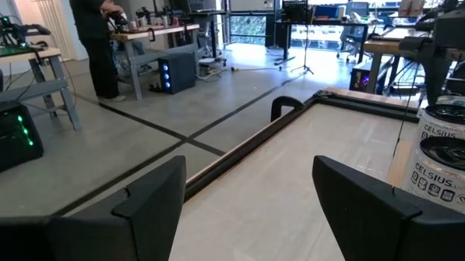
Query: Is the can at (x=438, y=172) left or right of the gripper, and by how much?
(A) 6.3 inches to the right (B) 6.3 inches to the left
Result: A
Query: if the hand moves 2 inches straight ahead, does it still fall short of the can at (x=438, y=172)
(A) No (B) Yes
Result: B
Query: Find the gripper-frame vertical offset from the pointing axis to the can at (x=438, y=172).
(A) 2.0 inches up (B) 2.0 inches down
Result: B
